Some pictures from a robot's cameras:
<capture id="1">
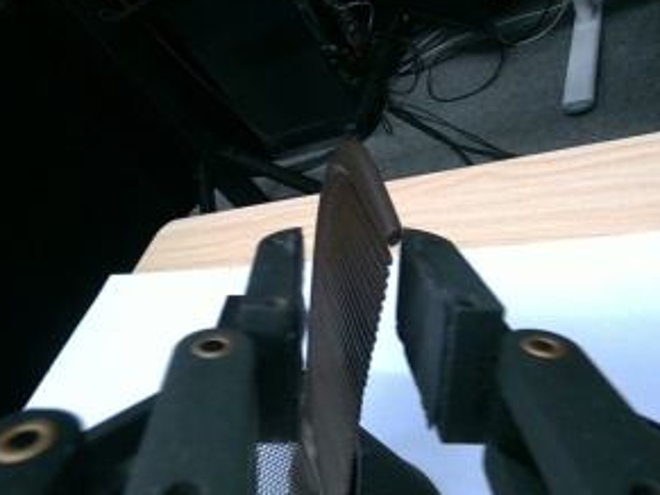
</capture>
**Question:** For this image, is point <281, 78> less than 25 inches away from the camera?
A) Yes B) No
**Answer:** B

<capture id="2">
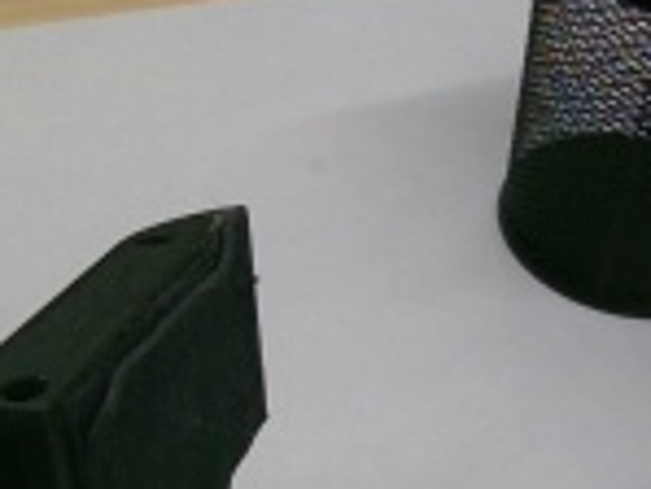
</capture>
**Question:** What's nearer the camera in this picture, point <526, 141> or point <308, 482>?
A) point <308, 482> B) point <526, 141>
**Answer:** A

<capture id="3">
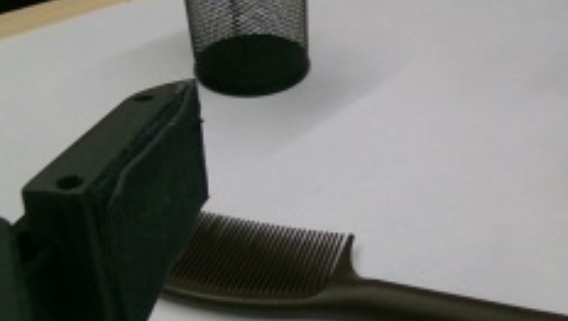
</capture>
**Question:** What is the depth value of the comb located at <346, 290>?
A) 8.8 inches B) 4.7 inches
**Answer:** A

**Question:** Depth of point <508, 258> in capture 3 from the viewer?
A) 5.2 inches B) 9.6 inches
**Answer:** B

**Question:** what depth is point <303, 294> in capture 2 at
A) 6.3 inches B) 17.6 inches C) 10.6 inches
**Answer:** C

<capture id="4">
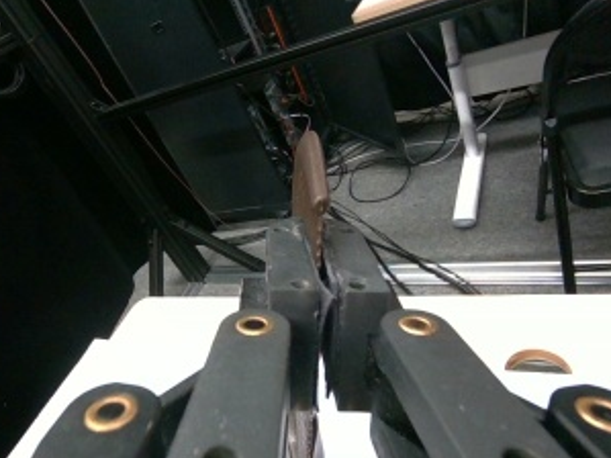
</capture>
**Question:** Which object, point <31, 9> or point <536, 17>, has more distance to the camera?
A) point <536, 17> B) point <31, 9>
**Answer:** A

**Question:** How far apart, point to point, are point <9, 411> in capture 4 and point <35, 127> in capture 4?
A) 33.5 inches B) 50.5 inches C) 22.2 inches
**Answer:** A

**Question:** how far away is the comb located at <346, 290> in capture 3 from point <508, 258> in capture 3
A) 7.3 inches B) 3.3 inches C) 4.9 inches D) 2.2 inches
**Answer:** B

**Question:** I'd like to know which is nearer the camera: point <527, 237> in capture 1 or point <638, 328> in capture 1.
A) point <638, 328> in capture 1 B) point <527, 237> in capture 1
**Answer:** A

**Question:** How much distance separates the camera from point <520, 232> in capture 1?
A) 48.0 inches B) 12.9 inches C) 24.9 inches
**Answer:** B

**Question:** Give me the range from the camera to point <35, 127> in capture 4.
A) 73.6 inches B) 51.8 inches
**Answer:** B

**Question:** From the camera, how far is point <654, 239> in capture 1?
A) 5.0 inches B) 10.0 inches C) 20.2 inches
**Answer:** B

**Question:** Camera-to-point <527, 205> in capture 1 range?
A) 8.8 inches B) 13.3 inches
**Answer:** B

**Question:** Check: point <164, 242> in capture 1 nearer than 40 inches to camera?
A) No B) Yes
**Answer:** B

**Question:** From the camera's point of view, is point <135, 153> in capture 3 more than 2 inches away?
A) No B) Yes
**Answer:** B

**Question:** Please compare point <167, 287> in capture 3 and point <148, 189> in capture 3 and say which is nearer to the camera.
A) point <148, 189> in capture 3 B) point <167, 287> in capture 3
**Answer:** A

